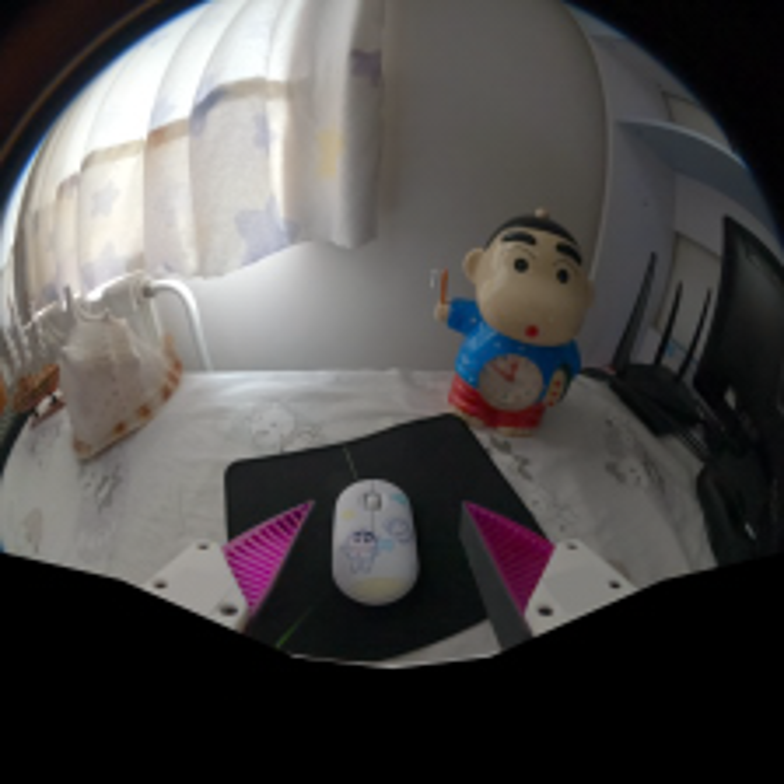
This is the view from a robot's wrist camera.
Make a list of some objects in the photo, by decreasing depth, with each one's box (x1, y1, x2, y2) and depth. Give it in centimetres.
- black mouse pad: [224, 413, 542, 662]; 28.4 cm
- cartoon figurine clock: [434, 210, 595, 434]; 26.7 cm
- white computer mouse: [332, 480, 420, 606]; 17.8 cm

